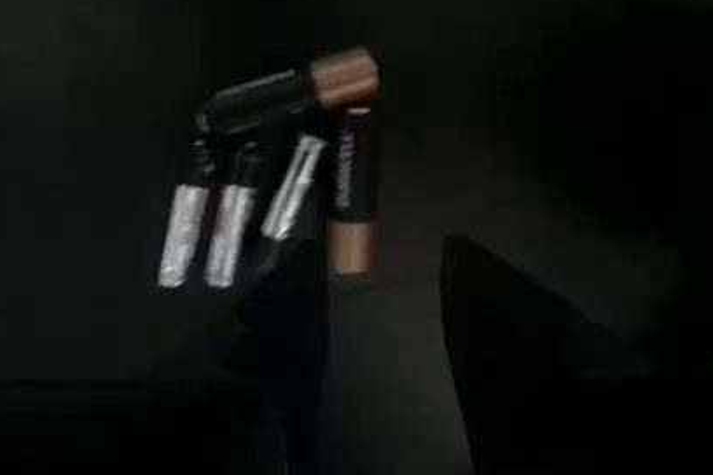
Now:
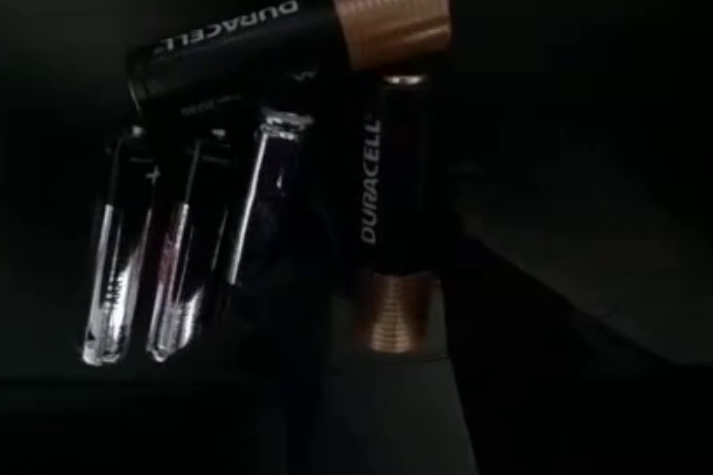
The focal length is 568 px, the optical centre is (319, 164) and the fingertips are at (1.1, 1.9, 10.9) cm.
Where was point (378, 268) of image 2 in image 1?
[337, 220]
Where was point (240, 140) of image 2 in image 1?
[266, 147]
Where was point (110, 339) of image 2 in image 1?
[179, 270]
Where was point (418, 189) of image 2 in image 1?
[360, 171]
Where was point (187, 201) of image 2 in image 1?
[233, 184]
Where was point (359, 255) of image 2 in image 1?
[326, 210]
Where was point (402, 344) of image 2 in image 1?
[356, 267]
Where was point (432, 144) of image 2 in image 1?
[368, 144]
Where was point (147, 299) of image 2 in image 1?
[205, 245]
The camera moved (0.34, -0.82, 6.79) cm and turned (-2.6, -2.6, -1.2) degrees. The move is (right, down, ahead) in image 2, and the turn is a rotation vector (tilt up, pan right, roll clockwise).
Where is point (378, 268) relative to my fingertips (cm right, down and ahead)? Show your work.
Match in image 1: (337, 220)
Lens distortion: small
With the camera's turn undone = (337, 220) rotated by (2.6, 2.6, 1.2) degrees = (362, 195)
Parallax in y = 195 - 268 = -73 px
Pixels from centre = 195 - 164 = 31 px
Depth = (focal length * move down - pixels from centre * move ahead) / parallax = (568 * (-0.82) - 31 * 6.79) / (-73) = (-465.76 - 210.49) / (-73) = -676.25 / (-73) = 9.3 cm
Right of the camera = (x - centre x) * depth / focal length = (378 - 319) * 9.3 / 568 = 1.0 cm
Down from the camera = (y - centre y) * depth / focal length = (268 - 164) * 9.3 / 568 = 1.7 cm
Offset = (right, down, depth) - fingertips = (1.0, 1.7, 9.3) - (1.1, 1.9, 10.9) = (-0.1, -0.2, -1.6) cm
Would the fingertips close on that exact spot? yes
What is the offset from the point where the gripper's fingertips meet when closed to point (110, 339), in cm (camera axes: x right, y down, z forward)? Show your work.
Match in image 1: (179, 270)
Lens distortion: small
With the camera's turn undone = (179, 270) rotated by (2.6, 2.6, 1.2) degrees = (205, 240)
Parallax in y = 240 - 339 = -99 px
Pixels from centre = 240 - 164 = 76 px
Depth = (focal length * move down - pixels from centre * move ahead) / parallax = (568 * (-0.82) - 76 * 6.79) / (-99) = (-465.76 - 516.04) / (-99) = -981.8 / (-99) = 9.9 cm
Right of the camera = (x - centre x) * depth / focal length = (110 - 319) * 9.9 / 568 = -3.6 cm
Down from the camera = (y - centre y) * depth / focal length = (339 - 164) * 9.9 / 568 = 3.1 cm
Offset = (right, down, depth) - fingertips = (-3.6, 3.1, 9.9) - (1.1, 1.9, 10.9) = (-4.7, 1.2, -1.0) cm
Would the fingertips close on that exact spot? maybe
